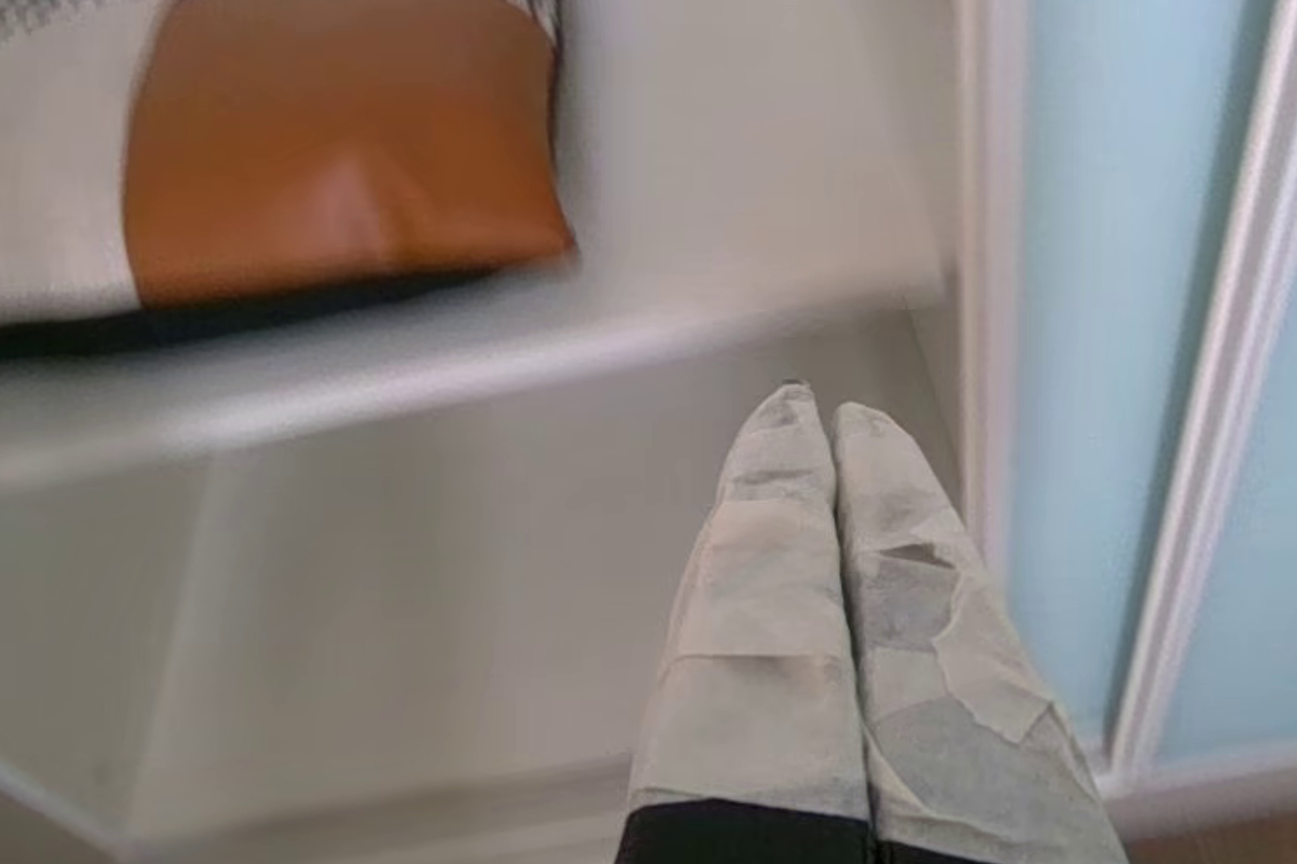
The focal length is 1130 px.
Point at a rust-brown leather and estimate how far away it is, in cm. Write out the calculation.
Position in the image: (338, 136)
Opposite edges: (125, 157), (550, 106)
Apparent size = √((550 − 125)² + (157 − 106)²) = 428 px
True size ≈ 20.8 cm
Depth = focal length × true size / apparent size = 1130 × 20.8 / 428 = 54.9 cm
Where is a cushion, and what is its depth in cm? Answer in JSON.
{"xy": [214, 145], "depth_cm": 53.7}
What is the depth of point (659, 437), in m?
1.21
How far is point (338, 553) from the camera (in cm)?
116.3
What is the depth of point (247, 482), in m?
1.24
